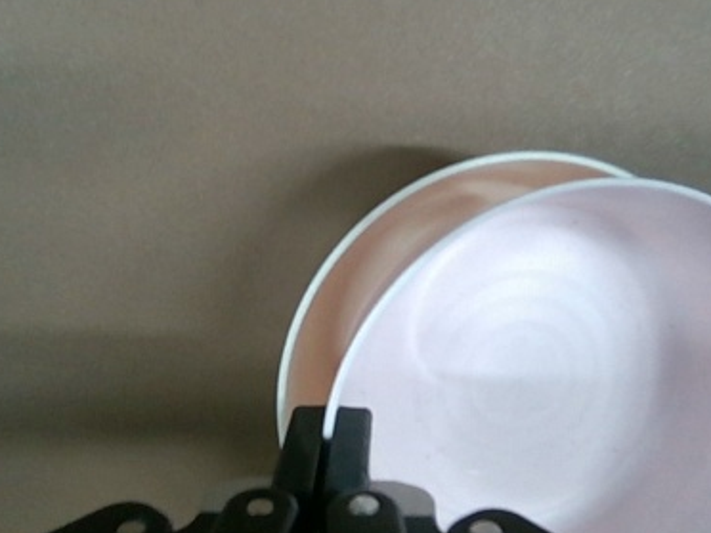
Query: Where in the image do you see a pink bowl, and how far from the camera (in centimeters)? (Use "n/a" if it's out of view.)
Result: x=601, y=383, 19.9 centimetres
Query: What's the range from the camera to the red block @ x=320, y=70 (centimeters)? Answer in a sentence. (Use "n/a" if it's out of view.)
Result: n/a
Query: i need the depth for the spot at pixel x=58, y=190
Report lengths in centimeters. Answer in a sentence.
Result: I'd estimate 19.4 centimetres.
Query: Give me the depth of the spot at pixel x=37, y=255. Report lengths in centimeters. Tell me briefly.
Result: Close to 19.7 centimetres.
